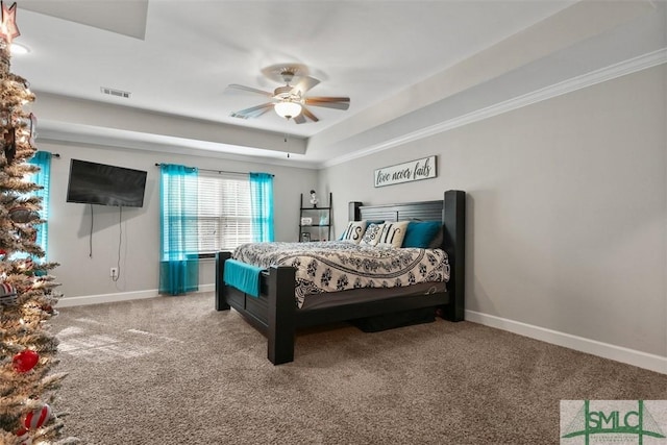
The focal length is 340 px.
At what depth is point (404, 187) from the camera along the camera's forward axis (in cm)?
476

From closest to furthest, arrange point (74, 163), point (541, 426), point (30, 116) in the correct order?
point (30, 116)
point (541, 426)
point (74, 163)

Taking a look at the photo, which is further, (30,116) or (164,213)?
(164,213)

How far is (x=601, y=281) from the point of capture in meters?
2.79

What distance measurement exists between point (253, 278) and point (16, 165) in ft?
6.68

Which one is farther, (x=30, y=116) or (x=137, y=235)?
(x=137, y=235)

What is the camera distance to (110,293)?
4816 mm

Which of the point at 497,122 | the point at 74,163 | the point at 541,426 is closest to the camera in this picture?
the point at 541,426

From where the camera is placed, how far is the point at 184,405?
2.01 m

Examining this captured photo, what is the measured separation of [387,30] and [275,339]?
8.31ft

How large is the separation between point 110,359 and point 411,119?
3.76 meters

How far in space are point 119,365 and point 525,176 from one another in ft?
12.9

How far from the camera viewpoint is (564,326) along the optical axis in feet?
9.91

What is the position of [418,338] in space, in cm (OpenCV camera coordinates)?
(81, 110, 322)

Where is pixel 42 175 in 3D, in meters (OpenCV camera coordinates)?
(-3.72, -0.60, 4.31)

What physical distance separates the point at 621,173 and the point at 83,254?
6088 millimetres

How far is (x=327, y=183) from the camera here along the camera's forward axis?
652 centimetres

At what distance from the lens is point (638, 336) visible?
102 inches

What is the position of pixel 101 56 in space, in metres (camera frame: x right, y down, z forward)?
(-2.01, -1.44, 2.93)

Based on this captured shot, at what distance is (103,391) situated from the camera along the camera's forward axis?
219cm

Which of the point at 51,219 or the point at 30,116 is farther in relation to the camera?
the point at 51,219

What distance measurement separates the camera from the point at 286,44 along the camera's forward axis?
276 centimetres

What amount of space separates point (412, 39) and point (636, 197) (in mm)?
2130
